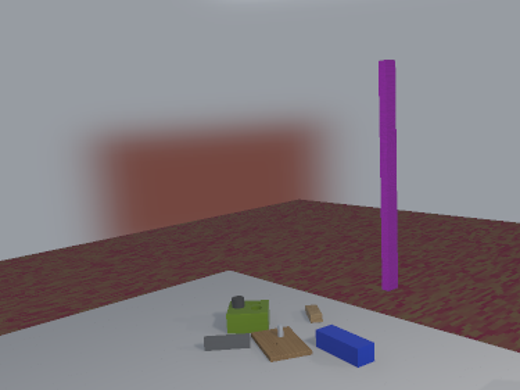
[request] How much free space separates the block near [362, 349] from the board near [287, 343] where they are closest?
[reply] 18 mm
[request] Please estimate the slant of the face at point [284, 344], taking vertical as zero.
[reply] 90°
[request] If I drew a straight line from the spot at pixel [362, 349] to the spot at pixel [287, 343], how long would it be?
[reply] 148 mm
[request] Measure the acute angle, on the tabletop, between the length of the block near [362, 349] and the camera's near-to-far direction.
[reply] 33°
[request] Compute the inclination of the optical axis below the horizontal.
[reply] 8°
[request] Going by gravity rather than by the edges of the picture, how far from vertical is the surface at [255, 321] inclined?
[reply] 2°
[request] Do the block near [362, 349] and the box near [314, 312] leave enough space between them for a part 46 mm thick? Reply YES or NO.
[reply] YES
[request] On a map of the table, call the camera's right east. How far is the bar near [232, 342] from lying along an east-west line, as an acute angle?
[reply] 3°
